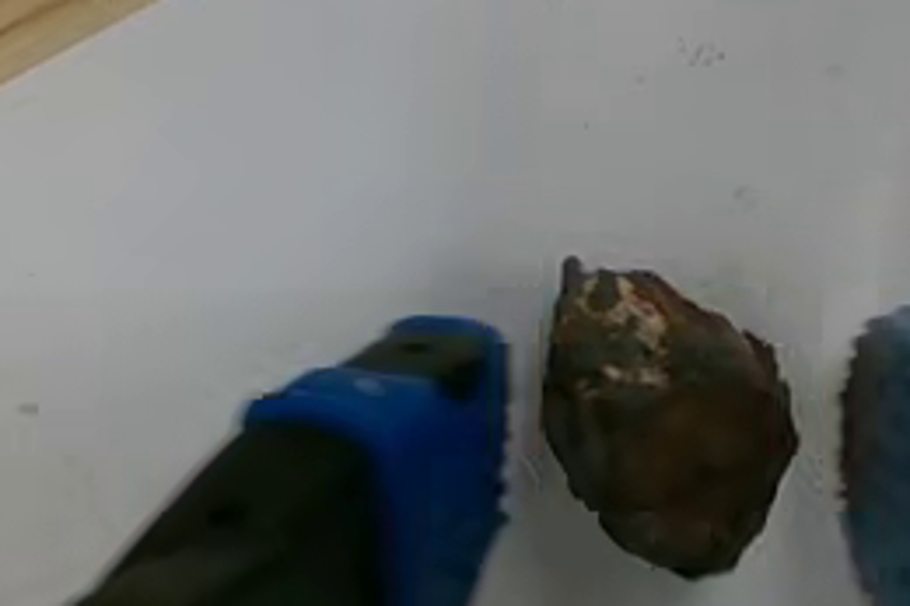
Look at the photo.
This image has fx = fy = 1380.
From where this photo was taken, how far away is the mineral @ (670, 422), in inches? That's 4.7 inches.
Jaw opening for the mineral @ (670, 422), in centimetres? About 2.4 centimetres.
